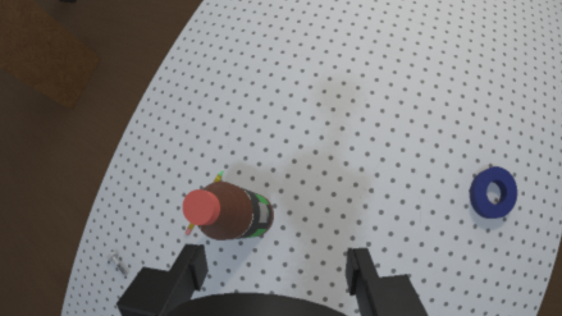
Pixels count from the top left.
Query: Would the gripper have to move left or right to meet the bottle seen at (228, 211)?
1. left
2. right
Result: 1. left
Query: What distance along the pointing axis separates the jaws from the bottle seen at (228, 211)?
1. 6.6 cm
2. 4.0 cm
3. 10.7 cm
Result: 3. 10.7 cm
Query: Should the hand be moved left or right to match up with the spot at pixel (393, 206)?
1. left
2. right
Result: 2. right
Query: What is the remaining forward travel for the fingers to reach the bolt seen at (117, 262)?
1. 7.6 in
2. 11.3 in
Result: 1. 7.6 in
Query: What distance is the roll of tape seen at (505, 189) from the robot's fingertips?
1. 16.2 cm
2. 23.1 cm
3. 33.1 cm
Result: 3. 33.1 cm
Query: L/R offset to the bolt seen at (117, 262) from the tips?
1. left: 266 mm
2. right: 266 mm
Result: 1. left: 266 mm
